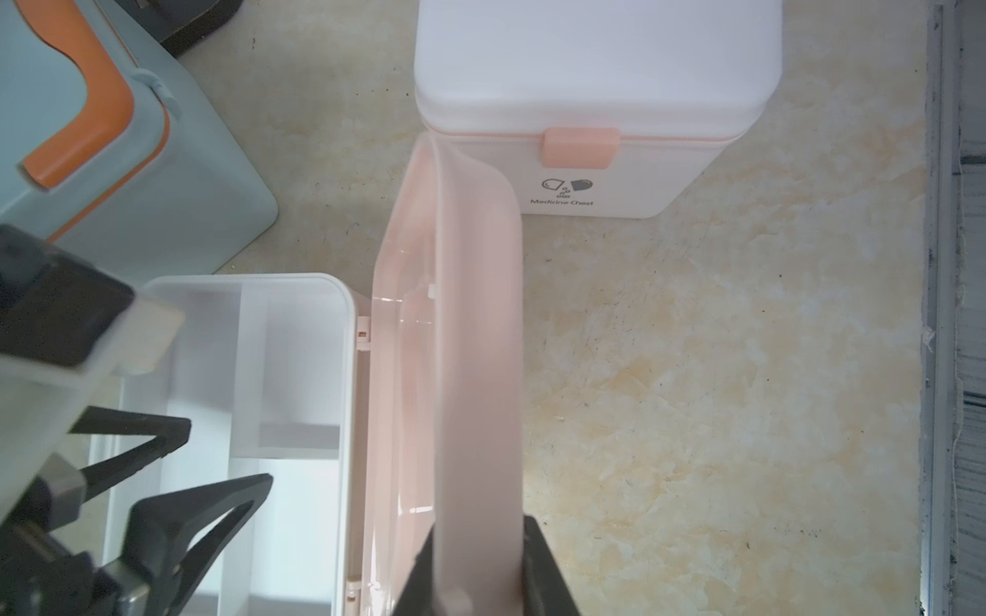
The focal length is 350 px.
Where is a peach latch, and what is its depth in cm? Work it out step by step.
Pixel: (582, 146)
Edges: (541, 148), (618, 148)
Span in pixels = 618 - 541 = 77 px
Actual span ≈ 4.6 cm
Distance from the camera = focal length × actual span / span in pixels = 350 × 4.6 / 77 = 20.9 cm
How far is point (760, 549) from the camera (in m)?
0.304
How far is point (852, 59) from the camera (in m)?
0.331
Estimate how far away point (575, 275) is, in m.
0.336
